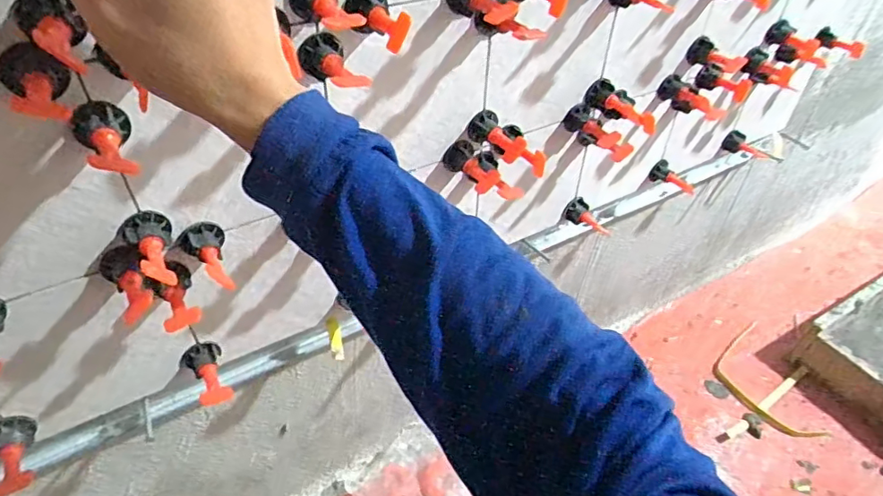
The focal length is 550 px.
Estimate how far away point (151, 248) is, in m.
0.373
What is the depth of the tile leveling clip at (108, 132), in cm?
33.1
